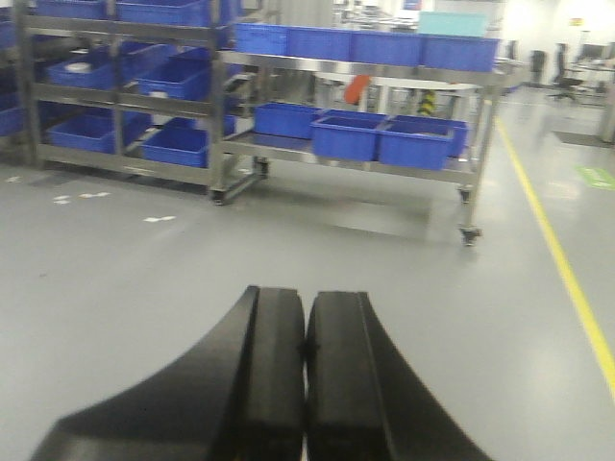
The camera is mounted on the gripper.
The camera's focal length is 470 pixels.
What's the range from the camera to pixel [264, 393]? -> 0.08 m.
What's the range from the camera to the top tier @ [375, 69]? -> 2.40 m.
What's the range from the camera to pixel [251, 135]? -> 2.80 m.
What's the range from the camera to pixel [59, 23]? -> 2.64 m.
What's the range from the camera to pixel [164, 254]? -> 2.17 m.
